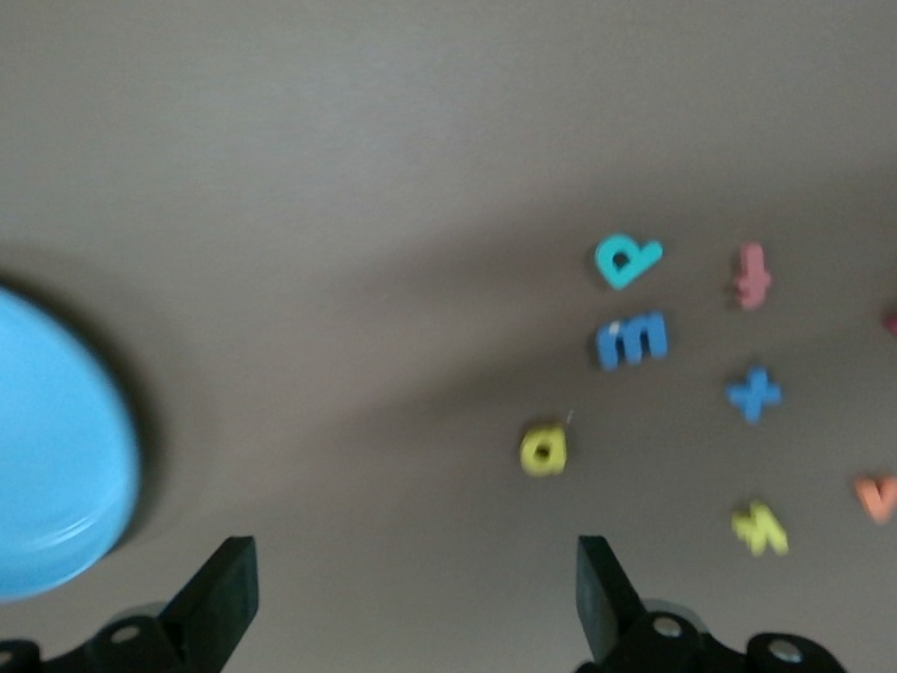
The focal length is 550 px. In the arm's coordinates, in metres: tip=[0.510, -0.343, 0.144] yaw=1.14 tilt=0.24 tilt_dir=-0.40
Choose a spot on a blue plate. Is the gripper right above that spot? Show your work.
Blue plate: pixel (70, 454)
Where the gripper would land: (431, 365)
Offset right in the image: about -0.210 m
Offset up in the image: about -0.045 m
Image right, in the arm's axes = (cos(yaw), sin(yaw)) = (cos(1.14), sin(1.14)) = (0.418, 0.909)
Image up, in the arm's axes = (-sin(yaw), cos(yaw)) = (-0.909, 0.418)
Move = offset right * image right + offset up * image up = -0.210 * (0.418, 0.909) + (-0.045) * (-0.909, 0.418) = (-0.047, -0.210) m
Goal = tip + move = (0.510, -0.343) + (-0.047, -0.210) = (0.463, -0.553) m
Length of the move = sqrt((-0.047)^2 + (-0.210)^2) = 0.215 m
Lined up (within 0.02 m)? 0.215 >= 0.02, so no
